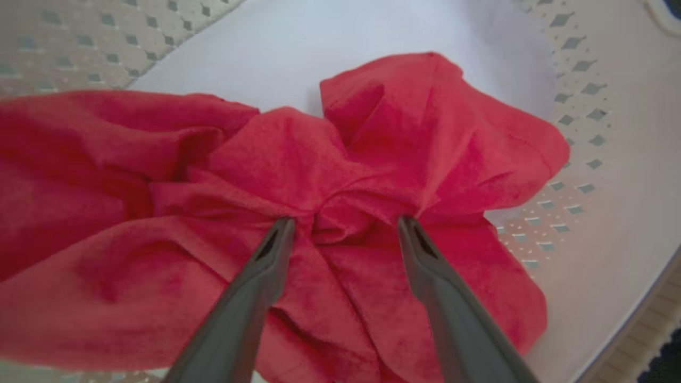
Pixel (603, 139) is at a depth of 12 cm.
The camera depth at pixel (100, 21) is 11 cm.
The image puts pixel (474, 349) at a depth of 6 cm.
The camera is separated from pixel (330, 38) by 15 cm.
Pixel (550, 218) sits 13 cm from the camera.
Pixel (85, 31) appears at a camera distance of 11 cm.
